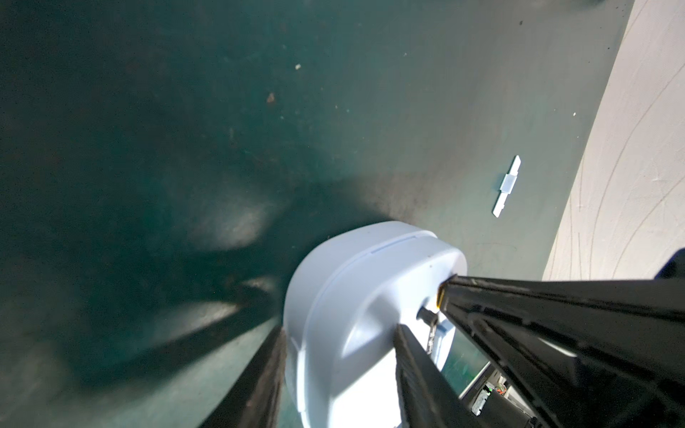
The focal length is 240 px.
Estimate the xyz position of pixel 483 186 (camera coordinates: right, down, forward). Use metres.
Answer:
(0.117, -0.016, 0.194)

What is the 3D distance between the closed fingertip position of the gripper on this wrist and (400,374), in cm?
2.4

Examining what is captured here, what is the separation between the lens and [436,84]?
0.411 feet

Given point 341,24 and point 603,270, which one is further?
point 603,270

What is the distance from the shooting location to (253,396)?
6.7 centimetres

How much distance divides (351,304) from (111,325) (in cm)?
7.0

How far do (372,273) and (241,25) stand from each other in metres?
0.08

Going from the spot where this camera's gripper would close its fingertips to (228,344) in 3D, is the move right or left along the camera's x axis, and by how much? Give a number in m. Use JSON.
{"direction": "left", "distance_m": 0.043}

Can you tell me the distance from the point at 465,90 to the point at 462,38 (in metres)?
0.03

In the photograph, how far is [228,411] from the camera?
0.197 ft

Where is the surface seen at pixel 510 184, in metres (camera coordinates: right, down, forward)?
(0.165, -0.021, 0.230)

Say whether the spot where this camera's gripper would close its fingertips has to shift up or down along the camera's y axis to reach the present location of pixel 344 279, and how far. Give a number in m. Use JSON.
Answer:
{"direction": "up", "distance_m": 0.026}

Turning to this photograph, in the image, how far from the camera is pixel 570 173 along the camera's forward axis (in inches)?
15.32

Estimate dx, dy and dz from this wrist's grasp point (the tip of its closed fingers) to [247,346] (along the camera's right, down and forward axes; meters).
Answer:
(-0.038, 0.002, 0.001)

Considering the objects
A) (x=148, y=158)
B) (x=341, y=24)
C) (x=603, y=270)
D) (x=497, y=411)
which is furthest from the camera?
(x=603, y=270)

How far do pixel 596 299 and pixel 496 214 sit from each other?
15.4cm

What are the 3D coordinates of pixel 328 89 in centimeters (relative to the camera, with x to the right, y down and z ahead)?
(-0.4, -4.1, 8.9)

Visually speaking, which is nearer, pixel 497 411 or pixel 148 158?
pixel 148 158

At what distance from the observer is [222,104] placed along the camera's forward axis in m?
0.07

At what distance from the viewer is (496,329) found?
4.34 inches

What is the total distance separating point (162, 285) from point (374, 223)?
8.9 cm

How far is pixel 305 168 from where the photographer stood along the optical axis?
0.09m

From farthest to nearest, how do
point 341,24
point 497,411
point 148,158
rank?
point 497,411 → point 341,24 → point 148,158

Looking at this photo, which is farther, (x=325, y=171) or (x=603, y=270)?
(x=603, y=270)

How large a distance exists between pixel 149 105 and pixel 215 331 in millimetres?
71

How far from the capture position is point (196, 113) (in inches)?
2.62

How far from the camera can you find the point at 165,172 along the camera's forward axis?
0.215 ft
